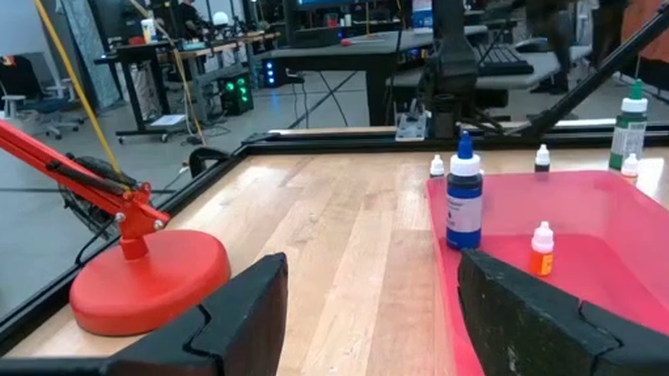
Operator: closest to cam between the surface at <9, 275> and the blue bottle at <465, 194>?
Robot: blue bottle at <465, 194>
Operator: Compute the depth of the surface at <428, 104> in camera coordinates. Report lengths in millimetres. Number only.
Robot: 719
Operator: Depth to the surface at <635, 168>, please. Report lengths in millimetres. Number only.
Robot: 562
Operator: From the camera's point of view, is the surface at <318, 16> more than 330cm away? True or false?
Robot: false
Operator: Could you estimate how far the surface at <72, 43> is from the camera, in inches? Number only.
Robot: 134.4
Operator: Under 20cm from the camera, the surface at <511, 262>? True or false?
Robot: false
